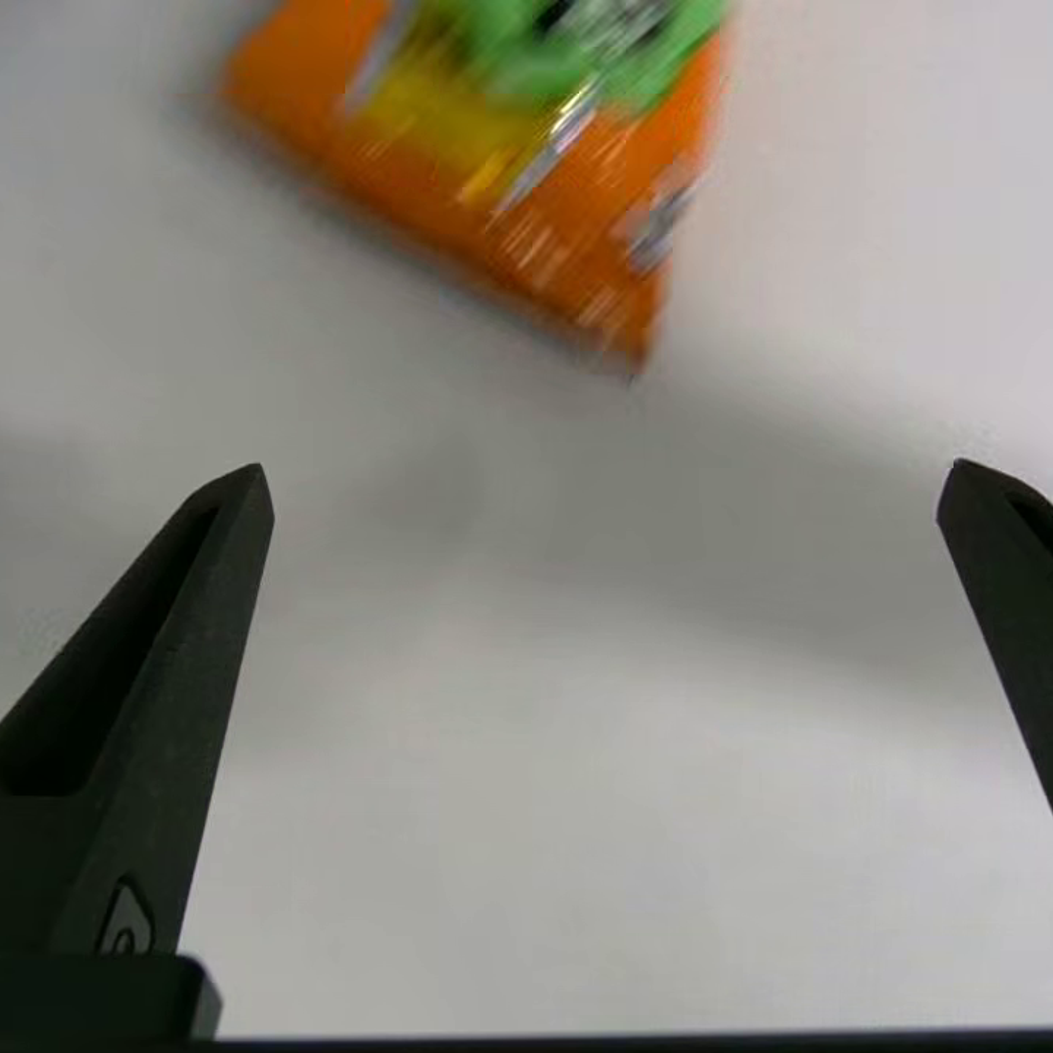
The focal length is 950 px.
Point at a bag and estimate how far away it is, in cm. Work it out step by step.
Position in the image: (502, 146)
Opposite edges: (230, 58), (692, 189)
Apparent span = sqrt((692 - 230)^2 + (189 - 58)^2) = 480 px
Actual span ≈ 10.7 cm
Depth = focal length * actual span / apparent span = 950 * 10.7 / 480 = 21.2 cm
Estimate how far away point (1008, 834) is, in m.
0.250
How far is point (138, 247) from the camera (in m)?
0.218
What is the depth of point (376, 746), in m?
0.229
